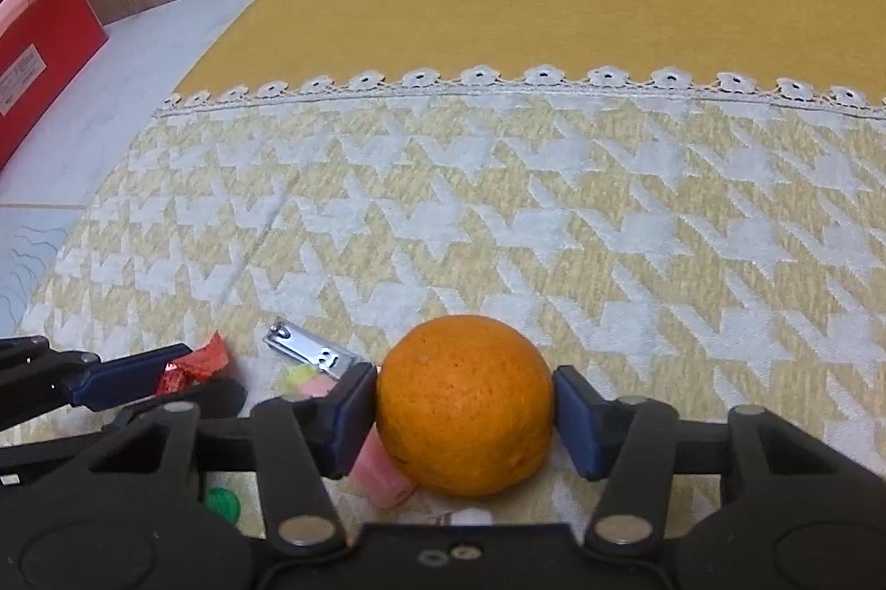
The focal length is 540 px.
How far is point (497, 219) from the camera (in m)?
0.229
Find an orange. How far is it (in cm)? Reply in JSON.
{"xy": [464, 411], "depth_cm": 11.9}
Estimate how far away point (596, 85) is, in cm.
27.1
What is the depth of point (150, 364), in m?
0.179
